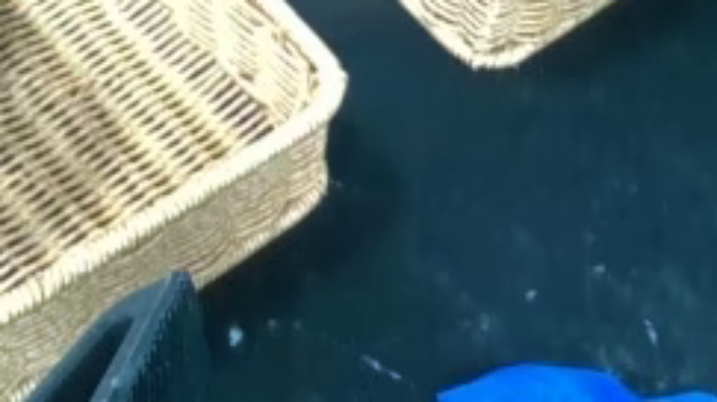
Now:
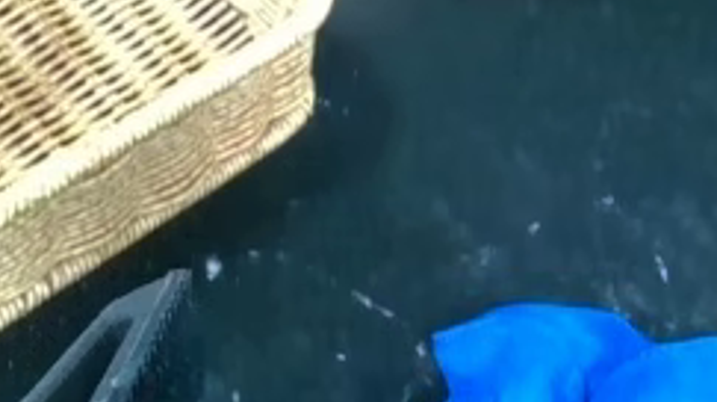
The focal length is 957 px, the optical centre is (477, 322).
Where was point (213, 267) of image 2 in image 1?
[235, 335]
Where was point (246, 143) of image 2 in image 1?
[265, 221]
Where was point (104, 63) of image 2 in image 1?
[137, 152]
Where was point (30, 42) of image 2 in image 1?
[72, 134]
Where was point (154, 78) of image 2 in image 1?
[182, 164]
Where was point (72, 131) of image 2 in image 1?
[107, 214]
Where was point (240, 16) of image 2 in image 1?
[260, 108]
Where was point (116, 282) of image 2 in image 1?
hidden
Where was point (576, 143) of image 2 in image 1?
[569, 217]
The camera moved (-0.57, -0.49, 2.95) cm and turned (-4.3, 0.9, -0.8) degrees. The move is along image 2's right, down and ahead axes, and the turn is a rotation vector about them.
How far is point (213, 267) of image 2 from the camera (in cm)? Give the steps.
Same point in image 1: (235, 335)
Lens distortion: small
Corrected for the turn = (235, 335) rotated by (4.3, -0.9, 0.8) degrees = (219, 259)
Parallax in y = 259 - 267 = -8 px, too small to triangulate
Estimated depth ≈ 34.8 cm
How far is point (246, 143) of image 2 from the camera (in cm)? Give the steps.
Same point in image 1: (265, 221)
Lens distortion: small
Corrected for the turn = (265, 221) rotated by (4.3, -0.9, 0.8) degrees = (249, 144)
Parallax in x = 249 - 246 = 3 px, too small to triangulate
Estimated depth ≈ 35.2 cm
